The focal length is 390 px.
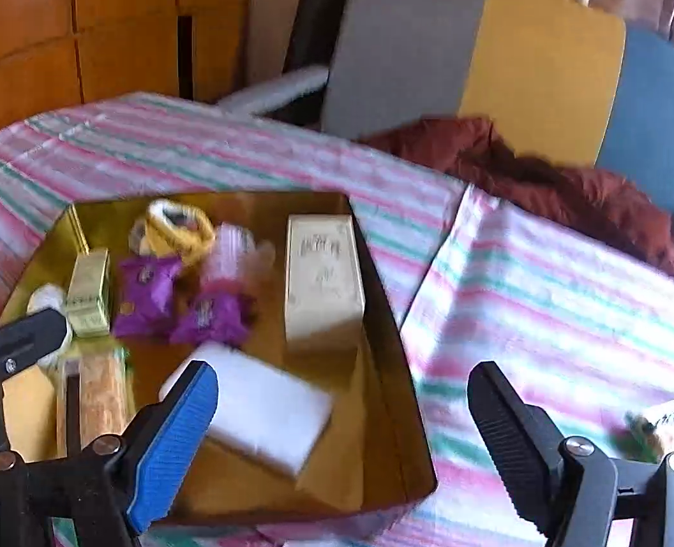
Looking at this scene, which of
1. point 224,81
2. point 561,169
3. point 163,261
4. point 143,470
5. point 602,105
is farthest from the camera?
point 224,81

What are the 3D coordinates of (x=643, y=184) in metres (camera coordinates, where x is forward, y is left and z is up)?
(0.762, -0.787, 0.220)

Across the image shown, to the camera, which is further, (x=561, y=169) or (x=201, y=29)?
(x=201, y=29)

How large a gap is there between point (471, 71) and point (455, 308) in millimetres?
779

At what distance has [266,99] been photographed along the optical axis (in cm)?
80.5

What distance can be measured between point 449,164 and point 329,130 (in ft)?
1.922

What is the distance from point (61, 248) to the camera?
0.994 feet

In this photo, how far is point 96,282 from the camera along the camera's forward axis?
0.272m

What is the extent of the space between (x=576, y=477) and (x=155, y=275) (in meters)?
0.292

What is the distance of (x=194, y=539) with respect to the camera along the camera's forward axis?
17.3 centimetres

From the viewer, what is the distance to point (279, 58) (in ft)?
4.405

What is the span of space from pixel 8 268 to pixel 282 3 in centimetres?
134.7

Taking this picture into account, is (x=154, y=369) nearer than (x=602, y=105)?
Yes

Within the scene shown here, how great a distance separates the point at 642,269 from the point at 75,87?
125.6 cm

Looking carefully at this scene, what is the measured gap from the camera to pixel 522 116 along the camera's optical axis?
844mm

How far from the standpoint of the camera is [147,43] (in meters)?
0.922

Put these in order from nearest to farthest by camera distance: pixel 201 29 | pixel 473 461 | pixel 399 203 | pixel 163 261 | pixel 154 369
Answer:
pixel 473 461 < pixel 154 369 < pixel 163 261 < pixel 399 203 < pixel 201 29

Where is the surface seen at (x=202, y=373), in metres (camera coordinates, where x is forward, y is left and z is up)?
(0.109, 0.040, -0.030)

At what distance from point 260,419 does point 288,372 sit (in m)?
0.059

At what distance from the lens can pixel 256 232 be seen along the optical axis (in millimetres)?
376

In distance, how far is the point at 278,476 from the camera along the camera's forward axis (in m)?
0.212

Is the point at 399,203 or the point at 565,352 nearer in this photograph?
the point at 565,352

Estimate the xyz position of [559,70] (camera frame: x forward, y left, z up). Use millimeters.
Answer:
(754, -547, 494)
